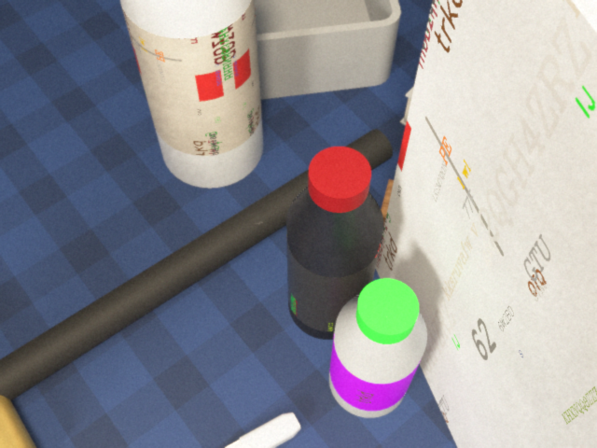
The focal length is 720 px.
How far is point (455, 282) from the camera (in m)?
0.354
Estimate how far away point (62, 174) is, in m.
0.529
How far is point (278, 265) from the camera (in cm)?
49.3
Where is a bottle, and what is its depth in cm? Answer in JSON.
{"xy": [377, 348], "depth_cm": 36.3}
